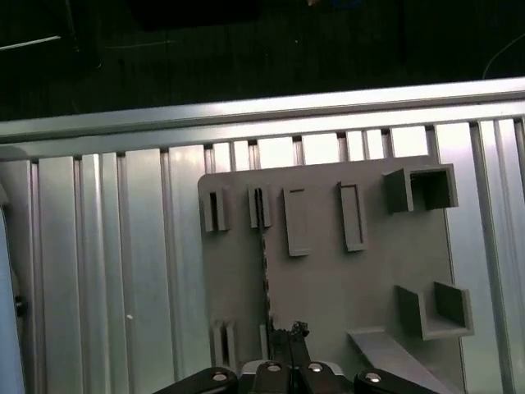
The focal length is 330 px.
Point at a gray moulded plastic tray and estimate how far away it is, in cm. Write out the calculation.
Position in the image: (356, 240)
Edges: (207, 292), (451, 271)
Span in pixels = sqrt((451 - 207)^2 + (292 - 271)^2) = 245 px
Actual span ≈ 20.7 cm
Depth = focal length * actual span / span in pixels = 330 * 20.7 / 245 = 27.9 cm
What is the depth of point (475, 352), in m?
0.276
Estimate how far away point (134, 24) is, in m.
1.137
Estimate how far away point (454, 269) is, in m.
0.280
